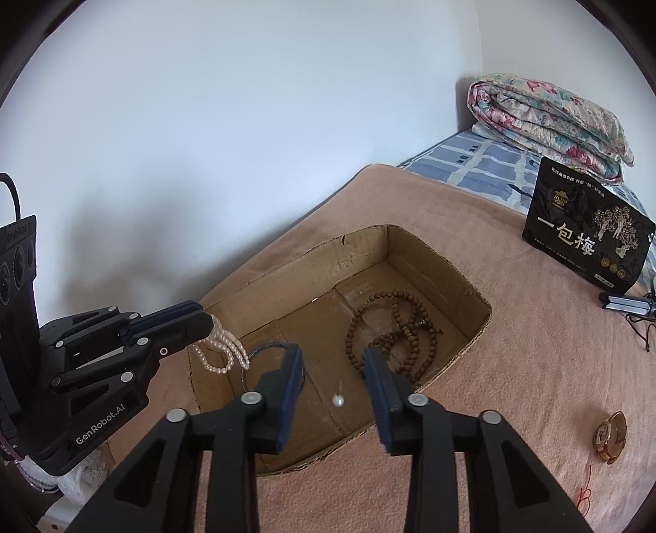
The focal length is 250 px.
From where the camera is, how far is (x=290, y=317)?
292 millimetres

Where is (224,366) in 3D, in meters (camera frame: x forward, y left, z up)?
(0.258, 0.120, -0.093)

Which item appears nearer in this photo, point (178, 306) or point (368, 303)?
point (178, 306)

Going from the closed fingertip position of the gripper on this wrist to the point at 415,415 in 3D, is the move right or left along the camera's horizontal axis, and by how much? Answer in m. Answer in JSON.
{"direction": "right", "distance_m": 0.027}

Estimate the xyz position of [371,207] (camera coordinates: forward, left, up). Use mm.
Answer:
(428, -73, 136)

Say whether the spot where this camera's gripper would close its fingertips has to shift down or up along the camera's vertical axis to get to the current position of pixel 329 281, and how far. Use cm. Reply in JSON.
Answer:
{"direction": "up", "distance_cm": 4.0}

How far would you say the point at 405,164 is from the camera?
589 mm

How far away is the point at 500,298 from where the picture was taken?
10.47 inches

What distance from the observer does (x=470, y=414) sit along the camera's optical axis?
18.8cm

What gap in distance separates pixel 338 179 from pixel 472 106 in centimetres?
73.9

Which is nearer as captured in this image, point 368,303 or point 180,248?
point 368,303

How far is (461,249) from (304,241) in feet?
0.79

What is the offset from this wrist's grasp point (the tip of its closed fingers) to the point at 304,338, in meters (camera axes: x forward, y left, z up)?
(0.141, 0.029, -0.022)

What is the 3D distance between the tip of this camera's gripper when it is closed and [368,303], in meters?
0.16

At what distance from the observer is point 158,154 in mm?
223

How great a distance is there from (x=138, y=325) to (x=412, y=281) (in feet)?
0.91

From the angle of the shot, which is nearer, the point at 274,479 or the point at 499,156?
the point at 274,479

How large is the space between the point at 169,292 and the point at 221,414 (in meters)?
0.32

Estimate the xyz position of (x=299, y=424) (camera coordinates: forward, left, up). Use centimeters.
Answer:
(20.7, 2.9, -13.0)

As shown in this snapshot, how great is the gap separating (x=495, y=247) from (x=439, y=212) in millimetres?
116

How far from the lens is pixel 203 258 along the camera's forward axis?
340mm

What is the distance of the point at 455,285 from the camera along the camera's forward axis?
9.05 inches

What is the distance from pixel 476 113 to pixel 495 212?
665 millimetres

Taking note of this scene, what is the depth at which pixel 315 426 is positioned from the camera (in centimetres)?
20.5

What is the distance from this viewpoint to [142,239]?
0.26 metres

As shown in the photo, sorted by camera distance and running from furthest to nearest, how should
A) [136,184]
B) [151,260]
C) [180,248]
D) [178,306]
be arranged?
[180,248] → [151,260] → [136,184] → [178,306]

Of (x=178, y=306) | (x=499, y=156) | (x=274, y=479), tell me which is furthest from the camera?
(x=499, y=156)
